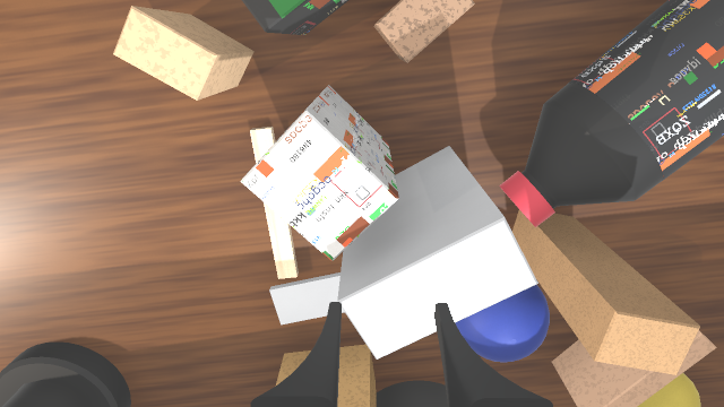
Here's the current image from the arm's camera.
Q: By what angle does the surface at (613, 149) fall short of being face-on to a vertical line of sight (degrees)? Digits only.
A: 14
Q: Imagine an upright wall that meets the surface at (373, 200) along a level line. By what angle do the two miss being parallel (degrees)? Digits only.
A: 90
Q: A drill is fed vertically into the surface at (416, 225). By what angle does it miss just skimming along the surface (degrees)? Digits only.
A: 0
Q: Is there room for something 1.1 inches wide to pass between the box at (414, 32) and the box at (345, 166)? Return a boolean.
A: True
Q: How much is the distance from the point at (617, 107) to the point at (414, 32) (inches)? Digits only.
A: 3.9
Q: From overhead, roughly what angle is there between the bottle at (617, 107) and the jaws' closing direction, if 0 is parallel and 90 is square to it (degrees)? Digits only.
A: 43
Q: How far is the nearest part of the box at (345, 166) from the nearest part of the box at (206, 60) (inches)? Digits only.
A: 1.5
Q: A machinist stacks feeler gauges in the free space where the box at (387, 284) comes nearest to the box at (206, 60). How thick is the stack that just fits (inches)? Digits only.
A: 3.7
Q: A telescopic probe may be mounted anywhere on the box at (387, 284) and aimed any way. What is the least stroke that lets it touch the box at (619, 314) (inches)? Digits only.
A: 1.3
